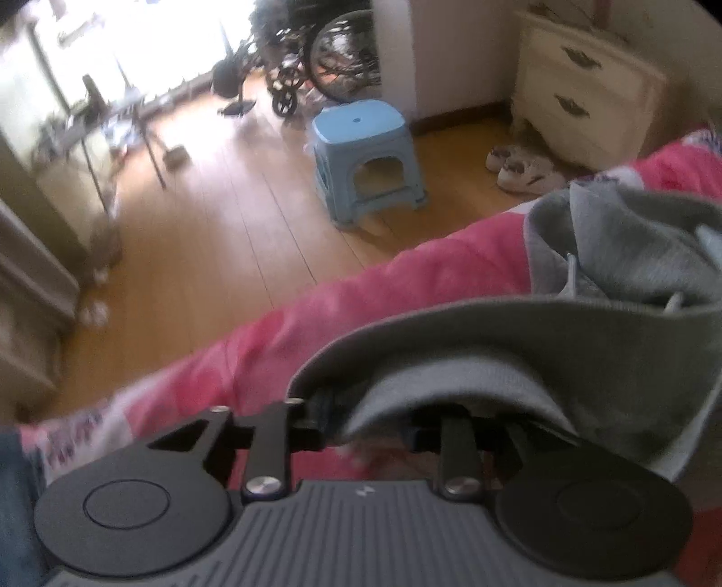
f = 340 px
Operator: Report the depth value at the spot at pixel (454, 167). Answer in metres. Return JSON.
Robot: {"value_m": 1.087}
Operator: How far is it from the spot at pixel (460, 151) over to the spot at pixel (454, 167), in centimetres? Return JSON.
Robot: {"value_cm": 11.2}
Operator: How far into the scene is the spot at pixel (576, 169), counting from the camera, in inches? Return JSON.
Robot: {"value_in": 37.6}
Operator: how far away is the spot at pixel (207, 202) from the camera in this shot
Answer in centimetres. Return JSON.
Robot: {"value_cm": 116.3}
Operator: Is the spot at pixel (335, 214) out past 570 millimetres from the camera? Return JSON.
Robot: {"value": true}
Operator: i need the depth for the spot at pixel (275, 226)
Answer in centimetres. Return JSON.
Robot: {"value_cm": 103.9}
